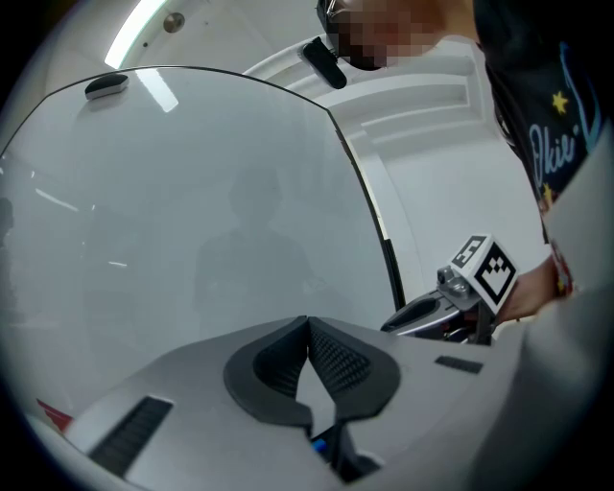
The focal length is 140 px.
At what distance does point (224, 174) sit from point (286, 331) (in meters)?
0.210

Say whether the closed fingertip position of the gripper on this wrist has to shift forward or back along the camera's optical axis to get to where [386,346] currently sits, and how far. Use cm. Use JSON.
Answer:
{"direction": "back", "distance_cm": 5.2}

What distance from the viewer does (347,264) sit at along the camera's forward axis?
25.3 centimetres

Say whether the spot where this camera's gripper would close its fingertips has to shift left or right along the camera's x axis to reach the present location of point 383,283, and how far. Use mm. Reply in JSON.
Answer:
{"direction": "right", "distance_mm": 165}

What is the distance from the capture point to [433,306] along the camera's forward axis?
15.6 centimetres

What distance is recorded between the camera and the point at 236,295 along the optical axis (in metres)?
0.147

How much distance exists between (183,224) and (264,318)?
144mm

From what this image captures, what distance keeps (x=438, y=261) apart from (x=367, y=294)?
539mm

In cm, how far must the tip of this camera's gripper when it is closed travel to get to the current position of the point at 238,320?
9.4

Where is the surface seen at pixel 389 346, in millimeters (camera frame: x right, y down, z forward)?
(40, 50, 57)

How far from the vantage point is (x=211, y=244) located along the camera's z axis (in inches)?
5.83

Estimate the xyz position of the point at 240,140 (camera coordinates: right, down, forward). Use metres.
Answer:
(-0.116, -0.182, 0.207)

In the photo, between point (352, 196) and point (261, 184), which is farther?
point (352, 196)

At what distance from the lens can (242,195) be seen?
0.185m

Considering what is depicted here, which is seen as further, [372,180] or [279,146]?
[372,180]

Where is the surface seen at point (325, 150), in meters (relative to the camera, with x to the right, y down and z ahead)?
(0.049, -0.249, 0.337)

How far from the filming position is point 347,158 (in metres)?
0.388

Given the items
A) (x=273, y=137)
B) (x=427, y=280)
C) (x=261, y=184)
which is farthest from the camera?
(x=427, y=280)

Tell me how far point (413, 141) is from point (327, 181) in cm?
78.1

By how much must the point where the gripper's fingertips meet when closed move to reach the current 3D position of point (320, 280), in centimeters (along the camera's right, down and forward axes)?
(1.3, 0.0, 10.4)

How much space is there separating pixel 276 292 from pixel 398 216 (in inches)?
24.79

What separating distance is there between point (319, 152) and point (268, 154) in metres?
0.147

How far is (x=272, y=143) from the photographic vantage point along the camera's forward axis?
0.244 m

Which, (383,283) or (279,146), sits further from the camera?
(383,283)

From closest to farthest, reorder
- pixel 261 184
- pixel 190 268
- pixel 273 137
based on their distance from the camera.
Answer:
pixel 190 268, pixel 261 184, pixel 273 137

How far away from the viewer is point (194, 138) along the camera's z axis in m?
0.162

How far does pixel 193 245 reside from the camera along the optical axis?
0.137m
